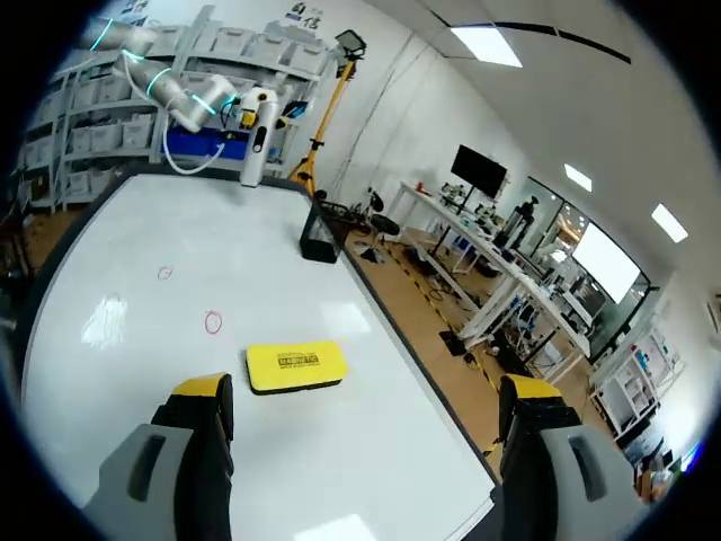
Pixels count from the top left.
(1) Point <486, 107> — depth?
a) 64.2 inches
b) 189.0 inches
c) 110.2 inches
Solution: c) 110.2 inches
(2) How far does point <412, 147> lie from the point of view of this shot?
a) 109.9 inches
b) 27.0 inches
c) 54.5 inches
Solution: a) 109.9 inches
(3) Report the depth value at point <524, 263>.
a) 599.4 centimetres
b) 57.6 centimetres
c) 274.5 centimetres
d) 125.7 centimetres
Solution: c) 274.5 centimetres
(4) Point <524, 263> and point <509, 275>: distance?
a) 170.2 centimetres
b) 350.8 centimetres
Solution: a) 170.2 centimetres
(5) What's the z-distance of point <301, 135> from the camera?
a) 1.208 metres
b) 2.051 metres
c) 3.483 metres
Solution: b) 2.051 metres
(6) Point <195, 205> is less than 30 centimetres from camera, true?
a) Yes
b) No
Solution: b) No
